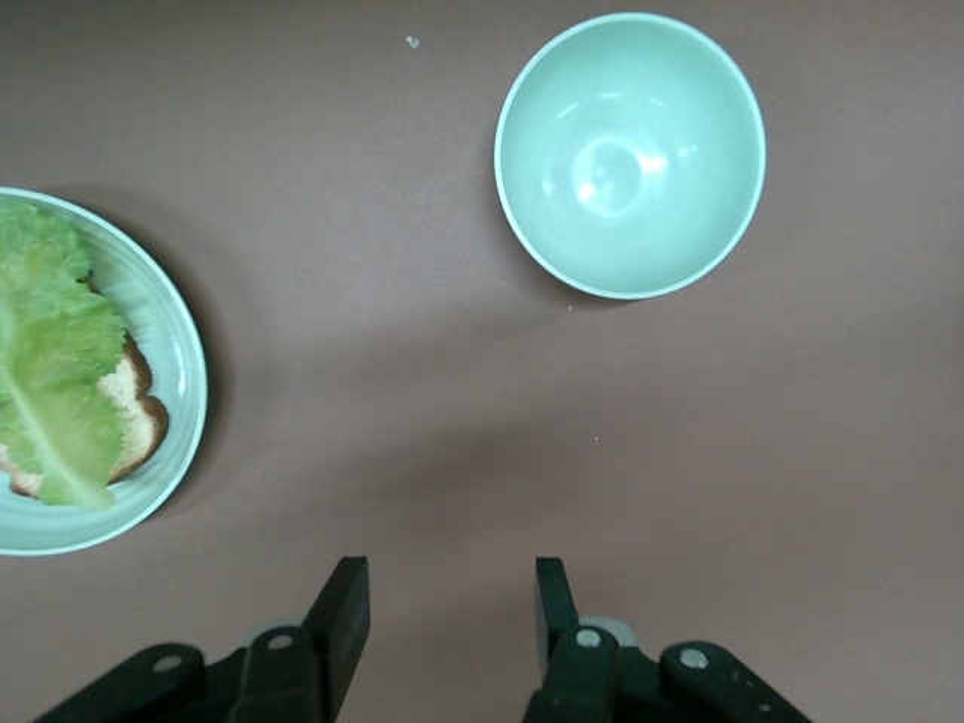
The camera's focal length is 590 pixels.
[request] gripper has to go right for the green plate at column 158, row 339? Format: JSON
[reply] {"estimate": false}
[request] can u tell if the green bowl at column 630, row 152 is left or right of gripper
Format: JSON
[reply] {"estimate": "right"}
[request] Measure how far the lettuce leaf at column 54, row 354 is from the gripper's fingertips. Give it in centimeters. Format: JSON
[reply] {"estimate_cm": 26.6}
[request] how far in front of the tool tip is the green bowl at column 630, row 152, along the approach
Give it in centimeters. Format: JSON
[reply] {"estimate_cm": 17.7}
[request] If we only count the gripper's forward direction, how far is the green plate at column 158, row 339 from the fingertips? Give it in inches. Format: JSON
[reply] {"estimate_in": 6.8}
